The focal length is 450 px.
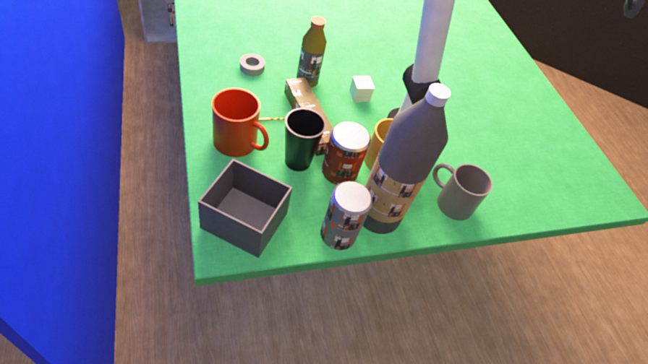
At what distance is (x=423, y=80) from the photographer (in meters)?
0.856

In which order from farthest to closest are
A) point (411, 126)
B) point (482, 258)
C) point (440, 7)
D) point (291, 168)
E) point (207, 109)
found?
1. point (482, 258)
2. point (207, 109)
3. point (291, 168)
4. point (440, 7)
5. point (411, 126)

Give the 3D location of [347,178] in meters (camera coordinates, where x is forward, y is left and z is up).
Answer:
(0.856, -0.045, 0.008)

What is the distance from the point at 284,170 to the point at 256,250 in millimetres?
196

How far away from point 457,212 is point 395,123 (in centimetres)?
28.8

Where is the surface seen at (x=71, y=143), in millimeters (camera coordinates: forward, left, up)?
(1106, 624, 96)

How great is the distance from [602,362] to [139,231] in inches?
70.84

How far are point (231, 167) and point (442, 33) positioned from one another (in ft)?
1.412

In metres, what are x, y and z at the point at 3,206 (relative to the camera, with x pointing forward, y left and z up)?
(0.690, 0.493, -0.037)

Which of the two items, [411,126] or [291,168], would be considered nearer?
[411,126]

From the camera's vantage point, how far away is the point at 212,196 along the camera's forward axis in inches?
29.57

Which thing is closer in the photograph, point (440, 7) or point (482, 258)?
point (440, 7)

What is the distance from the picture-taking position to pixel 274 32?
1.140m

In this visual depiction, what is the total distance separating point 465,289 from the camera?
1765mm

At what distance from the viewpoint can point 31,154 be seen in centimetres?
82.6

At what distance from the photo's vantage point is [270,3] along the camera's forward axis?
1.212 meters

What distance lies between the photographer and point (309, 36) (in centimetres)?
94.1

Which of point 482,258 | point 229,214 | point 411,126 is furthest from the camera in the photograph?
point 482,258

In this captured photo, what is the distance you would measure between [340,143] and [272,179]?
13.8 cm

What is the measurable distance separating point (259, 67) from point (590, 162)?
802mm

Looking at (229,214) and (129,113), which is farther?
(129,113)

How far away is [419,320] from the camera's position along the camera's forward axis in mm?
1654

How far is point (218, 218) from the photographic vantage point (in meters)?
0.715
